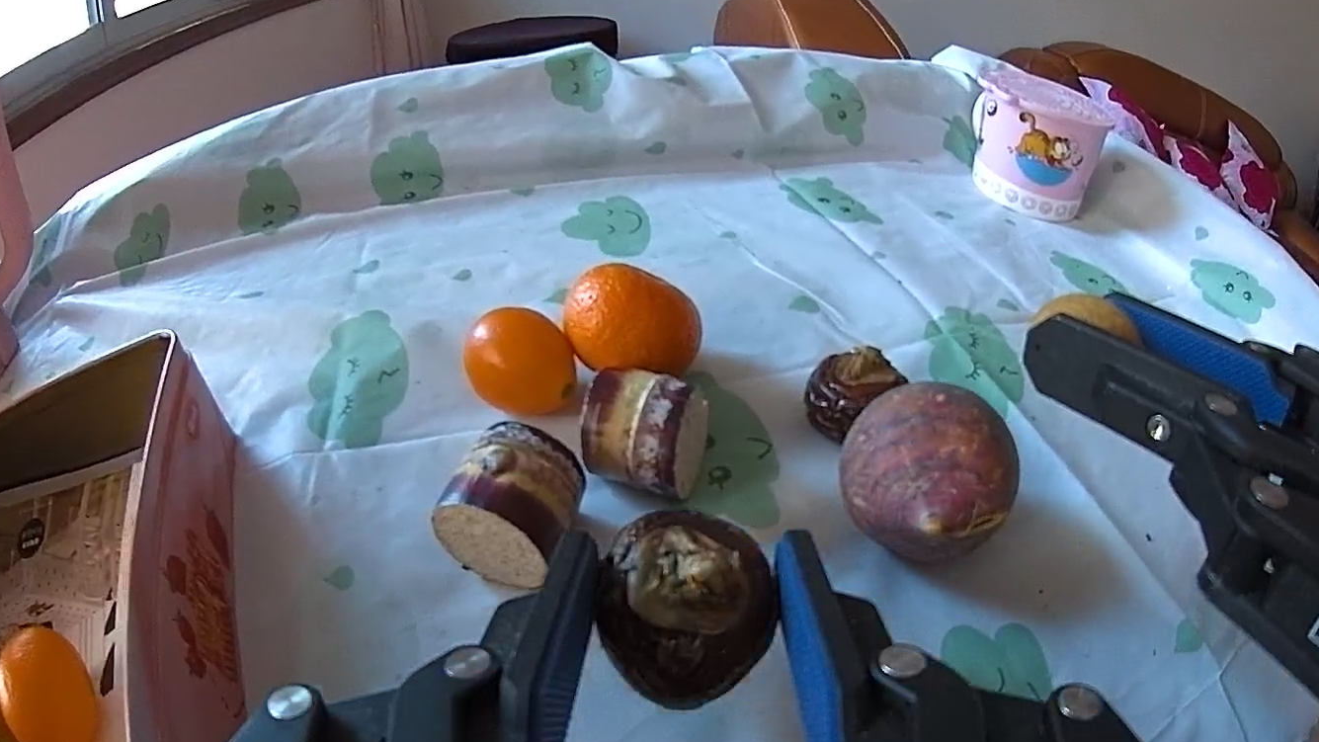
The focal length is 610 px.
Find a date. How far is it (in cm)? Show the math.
Position in the image: (852, 384)
Opposite edges: (809, 421), (883, 353)
Size in pixels = √((883 - 809)² + (421 - 353)²) = 100 px
Physical size ≈ 3.3 cm
Depth = focal length · physical size / size in pixels = 610 · 3.3 / 100 = 20.1 cm
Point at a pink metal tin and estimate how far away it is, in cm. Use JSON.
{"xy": [195, 511], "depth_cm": 12.7}
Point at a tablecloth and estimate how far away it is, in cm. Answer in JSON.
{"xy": [506, 195], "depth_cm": 31.5}
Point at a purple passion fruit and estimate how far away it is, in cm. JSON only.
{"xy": [928, 471], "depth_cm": 13.5}
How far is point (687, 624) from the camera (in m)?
0.103
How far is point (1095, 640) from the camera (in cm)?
13.5
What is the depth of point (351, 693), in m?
0.119
